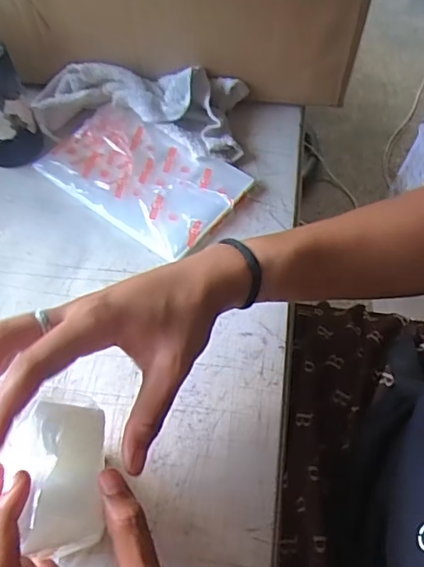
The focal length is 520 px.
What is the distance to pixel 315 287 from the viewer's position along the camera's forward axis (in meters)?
0.357

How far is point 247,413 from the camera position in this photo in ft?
1.252

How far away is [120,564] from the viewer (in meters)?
0.251

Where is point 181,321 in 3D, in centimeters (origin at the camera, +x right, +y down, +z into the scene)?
(-1.7, 2.1, 28.9)

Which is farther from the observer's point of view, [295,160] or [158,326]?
[295,160]

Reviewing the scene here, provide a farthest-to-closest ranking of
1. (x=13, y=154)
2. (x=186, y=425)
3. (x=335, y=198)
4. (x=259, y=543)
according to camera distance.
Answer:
1. (x=335, y=198)
2. (x=13, y=154)
3. (x=186, y=425)
4. (x=259, y=543)

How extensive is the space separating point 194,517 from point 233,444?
5.5cm

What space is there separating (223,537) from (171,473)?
55 mm

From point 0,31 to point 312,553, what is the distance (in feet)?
1.793

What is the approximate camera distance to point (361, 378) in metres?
0.489

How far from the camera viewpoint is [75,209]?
489 millimetres

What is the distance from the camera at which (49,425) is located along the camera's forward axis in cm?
26.9

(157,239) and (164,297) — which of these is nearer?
(164,297)

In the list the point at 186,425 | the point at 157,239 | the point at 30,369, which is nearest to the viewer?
the point at 30,369

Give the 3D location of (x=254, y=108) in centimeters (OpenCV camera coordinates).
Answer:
(4.5, -18.4, 54.8)

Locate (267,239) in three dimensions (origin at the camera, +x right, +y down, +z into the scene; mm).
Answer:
(37, -29, 344)

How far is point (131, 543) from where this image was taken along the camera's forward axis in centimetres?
24.9

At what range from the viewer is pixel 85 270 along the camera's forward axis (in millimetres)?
455

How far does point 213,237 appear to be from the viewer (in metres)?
0.465

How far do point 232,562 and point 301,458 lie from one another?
0.162m

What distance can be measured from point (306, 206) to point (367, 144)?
33.6cm

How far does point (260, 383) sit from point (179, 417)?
0.067 meters

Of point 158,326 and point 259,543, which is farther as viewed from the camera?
point 259,543
